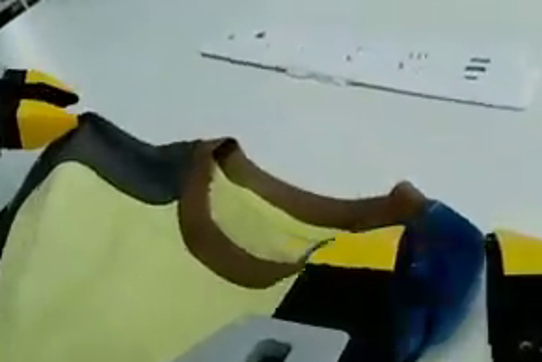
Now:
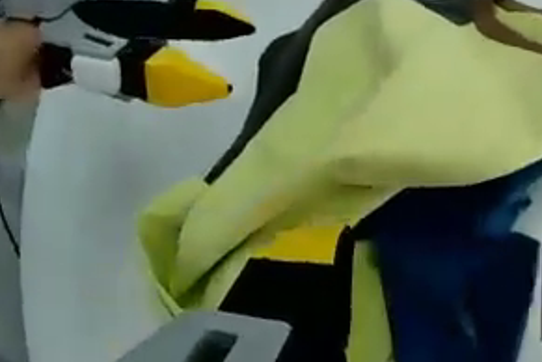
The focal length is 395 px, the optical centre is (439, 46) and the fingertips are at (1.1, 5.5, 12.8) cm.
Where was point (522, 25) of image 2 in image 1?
[233, 215]
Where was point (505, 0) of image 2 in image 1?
[228, 156]
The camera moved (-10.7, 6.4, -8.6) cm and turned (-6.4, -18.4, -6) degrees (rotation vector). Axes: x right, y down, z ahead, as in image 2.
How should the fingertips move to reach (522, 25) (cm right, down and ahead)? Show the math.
Same point in image 1: (233, 215)
Lens distortion: too large to triangulate
Depth ≈ 27.8 cm
Right of the camera = (x − centre x) × depth ÷ focal length = (522 − 439) × 27.8 ÷ 395 = 5.8 cm
Down from the camera = (y − centre y) × depth ÷ focal length = (25 − 46) × 27.8 ÷ 395 = -1.5 cm
Offset = (right, down, depth) − fingertips = (5.8, -1.5, 27.8) − (1.1, 5.5, 12.8) = (4.7, -7.0, 15.0) cm
Would the fingertips close on that exact spot? no
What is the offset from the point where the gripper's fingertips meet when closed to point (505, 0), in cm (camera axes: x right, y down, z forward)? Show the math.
Same point in image 1: (228, 156)
Lens distortion: too large to triangulate
Depth ≈ 31.4 cm
Right of the camera = (x − centre x) × depth ÷ focal length = (505 − 439) × 31.4 ÷ 395 = 5.2 cm
Down from the camera = (y − centre y) × depth ÷ focal length = (0 − 46) × 31.4 ÷ 395 = -3.7 cm
Offset = (right, down, depth) − fingertips = (5.2, -3.7, 31.4) − (1.1, 5.5, 12.8) = (4.1, -9.2, 18.6) cm
Would the fingertips close on that exact spot? no
